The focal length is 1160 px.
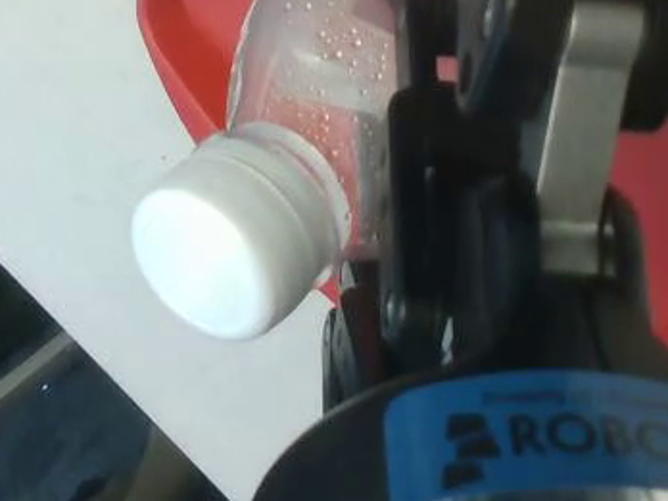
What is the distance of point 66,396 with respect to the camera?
214.9 centimetres

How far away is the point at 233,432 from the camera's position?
62.7cm

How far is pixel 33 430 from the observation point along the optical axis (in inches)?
89.17

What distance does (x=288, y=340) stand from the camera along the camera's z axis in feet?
1.872

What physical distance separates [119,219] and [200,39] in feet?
0.429

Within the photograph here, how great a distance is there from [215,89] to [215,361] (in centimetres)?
17.0

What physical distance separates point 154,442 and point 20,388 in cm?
25.1

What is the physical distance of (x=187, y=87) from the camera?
0.492 m

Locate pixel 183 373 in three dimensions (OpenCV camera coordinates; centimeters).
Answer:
(-8.1, 6.6, 62.5)

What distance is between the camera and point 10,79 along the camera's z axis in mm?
582

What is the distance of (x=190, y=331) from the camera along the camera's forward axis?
0.605 meters

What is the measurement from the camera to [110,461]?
2.179m

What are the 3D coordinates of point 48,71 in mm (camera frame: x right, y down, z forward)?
(-140, -88, 565)

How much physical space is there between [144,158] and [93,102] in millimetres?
37

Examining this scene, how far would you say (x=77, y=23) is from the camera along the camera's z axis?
539 millimetres

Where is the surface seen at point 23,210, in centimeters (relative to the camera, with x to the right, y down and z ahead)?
(-16.8, -2.2, 62.8)
